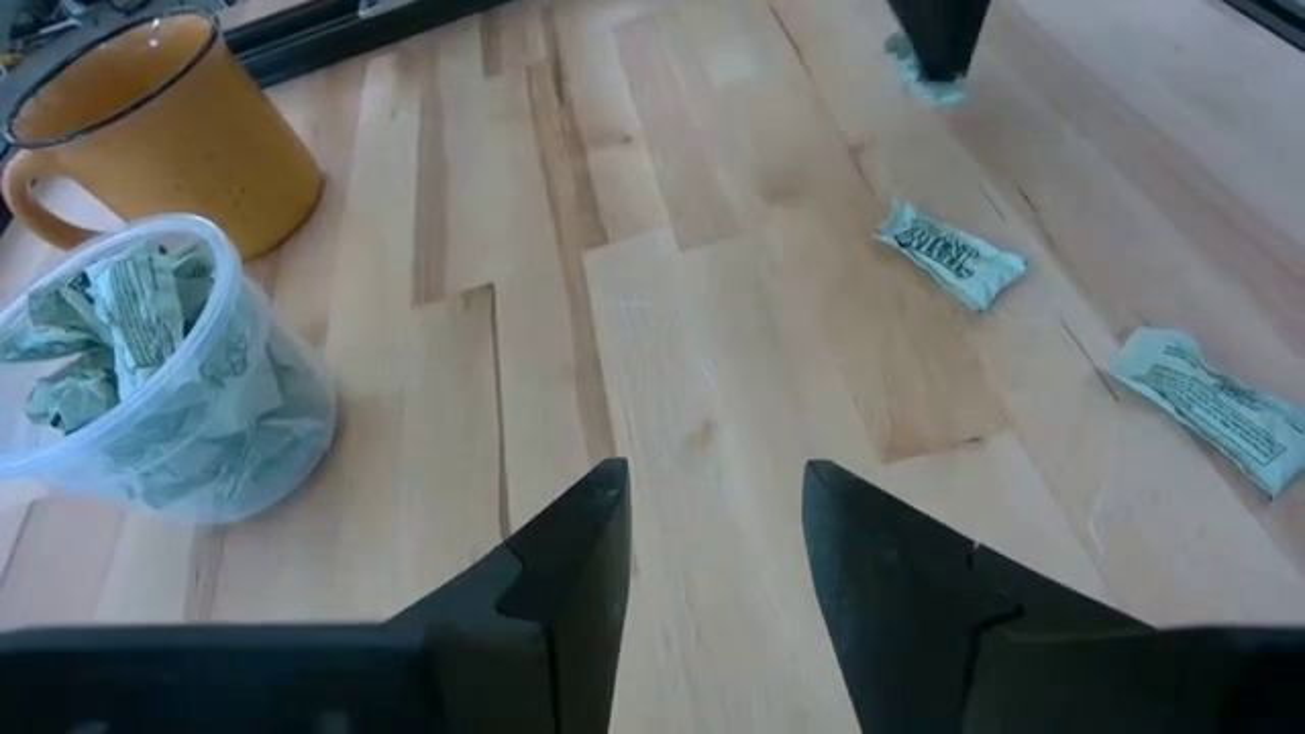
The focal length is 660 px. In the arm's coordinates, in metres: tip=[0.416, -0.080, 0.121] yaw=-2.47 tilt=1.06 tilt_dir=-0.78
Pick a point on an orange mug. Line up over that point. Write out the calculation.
Orange mug: pixel (166, 133)
Going straight down, the gripper lands at: (774, 675)
Gap right in the picture: about -0.247 m
Gap up in the picture: about 0.224 m
Picture right, in the arm's axes = (cos(yaw), sin(yaw)) = (cos(-2.47), sin(-2.47)) = (-0.783, -0.622)
Picture up, in the arm's axes = (-sin(yaw), cos(yaw)) = (0.622, -0.783)
Move = gap right * picture right + gap up * picture up = -0.247 * (-0.783, -0.622) + 0.224 * (0.622, -0.783) = (0.333, -0.022) m
New position = tip + move = (0.416, -0.080) + (0.333, -0.022) = (0.749, -0.102) m
Length of the move = sqrt(0.333^2 + (-0.022)^2) = 0.334 m
Lined up before the move (within 0.02 m)? 0.334 >= 0.02, so no
